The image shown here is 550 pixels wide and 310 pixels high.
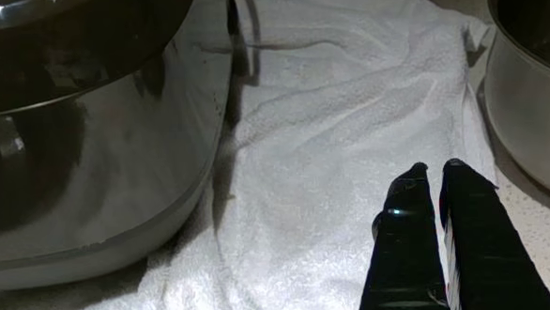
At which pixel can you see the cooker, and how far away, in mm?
(1, 85), 264 mm

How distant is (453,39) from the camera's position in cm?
47.2

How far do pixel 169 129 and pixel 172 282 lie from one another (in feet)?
0.283

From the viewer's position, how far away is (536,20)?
0.418 metres

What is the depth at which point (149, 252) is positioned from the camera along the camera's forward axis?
0.352 metres

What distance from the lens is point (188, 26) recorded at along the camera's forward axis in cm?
33.8

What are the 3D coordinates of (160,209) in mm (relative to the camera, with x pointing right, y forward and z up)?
(-57, 332, -29)

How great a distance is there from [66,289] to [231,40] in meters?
0.230

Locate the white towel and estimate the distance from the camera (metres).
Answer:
(319,149), 0.418 metres

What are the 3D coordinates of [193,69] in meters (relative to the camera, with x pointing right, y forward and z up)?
(-0.042, 0.352, 0.046)

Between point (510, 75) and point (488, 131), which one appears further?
point (488, 131)

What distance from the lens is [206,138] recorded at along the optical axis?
14.31 inches

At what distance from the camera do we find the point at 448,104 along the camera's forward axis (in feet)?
1.423

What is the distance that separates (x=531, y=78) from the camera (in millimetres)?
319

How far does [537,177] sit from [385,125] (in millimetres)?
120

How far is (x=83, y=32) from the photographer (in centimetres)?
26.9

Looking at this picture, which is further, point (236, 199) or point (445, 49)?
point (445, 49)

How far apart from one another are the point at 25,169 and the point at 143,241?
0.073 meters

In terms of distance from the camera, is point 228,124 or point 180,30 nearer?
point 180,30
